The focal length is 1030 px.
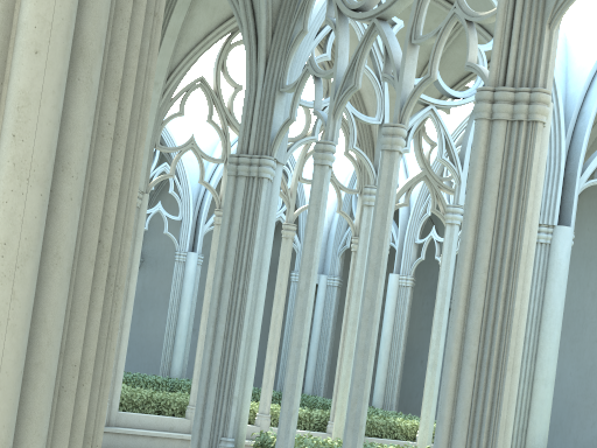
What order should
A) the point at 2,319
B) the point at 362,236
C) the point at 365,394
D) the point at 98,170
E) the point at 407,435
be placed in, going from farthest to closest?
the point at 407,435 > the point at 362,236 > the point at 365,394 > the point at 98,170 > the point at 2,319

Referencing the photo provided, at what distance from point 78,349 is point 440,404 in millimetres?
5701

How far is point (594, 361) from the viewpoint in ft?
79.4

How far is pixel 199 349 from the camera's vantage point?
661 inches

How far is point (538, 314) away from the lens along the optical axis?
46.3ft

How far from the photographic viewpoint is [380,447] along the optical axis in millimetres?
11697

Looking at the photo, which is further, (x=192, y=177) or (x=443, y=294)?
(x=192, y=177)

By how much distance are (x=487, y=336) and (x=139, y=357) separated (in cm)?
2269

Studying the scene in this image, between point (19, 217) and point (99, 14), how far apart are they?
1.77ft

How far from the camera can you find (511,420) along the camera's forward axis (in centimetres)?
797

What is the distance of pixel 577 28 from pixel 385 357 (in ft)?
32.6

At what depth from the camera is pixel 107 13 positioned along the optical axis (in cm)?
249

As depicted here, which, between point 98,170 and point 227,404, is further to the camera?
point 227,404

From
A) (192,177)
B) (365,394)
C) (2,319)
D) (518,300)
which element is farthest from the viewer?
(192,177)

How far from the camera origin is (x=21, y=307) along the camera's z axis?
2228 millimetres

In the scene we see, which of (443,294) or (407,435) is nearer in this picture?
(443,294)

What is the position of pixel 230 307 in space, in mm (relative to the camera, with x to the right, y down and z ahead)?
(-788, 964, 11888)

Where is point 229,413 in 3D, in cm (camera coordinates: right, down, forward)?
(-79, 216, 1166)

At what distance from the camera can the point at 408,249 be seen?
79.3 ft

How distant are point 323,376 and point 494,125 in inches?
754

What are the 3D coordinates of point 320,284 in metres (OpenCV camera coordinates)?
(0.56, 1.58, 27.03)

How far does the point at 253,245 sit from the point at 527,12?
15.5ft

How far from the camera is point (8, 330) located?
2.21 meters
